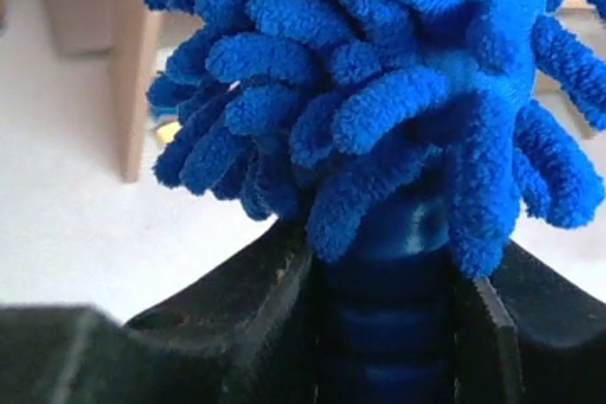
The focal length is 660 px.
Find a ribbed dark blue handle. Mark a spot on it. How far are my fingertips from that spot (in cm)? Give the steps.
Where the fingertips would meet: pixel (384, 195), depth ≈ 14.9 cm
Ribbed dark blue handle: pixel (386, 381), depth ≈ 9.8 cm
Ahead = object depth - fingertip depth = 9.8 - 14.9 = -5.1 cm
Right of the fingertips ≈ 0.1 cm
Down from the fingertips ≈ 2.2 cm
Straight-line distance = √(ahead² + right² + down²) = √((-5.1)² + 0.1² + 2.2²) = 5.6 cm
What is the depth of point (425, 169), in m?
0.097
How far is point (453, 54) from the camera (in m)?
0.094
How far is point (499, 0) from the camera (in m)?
0.093
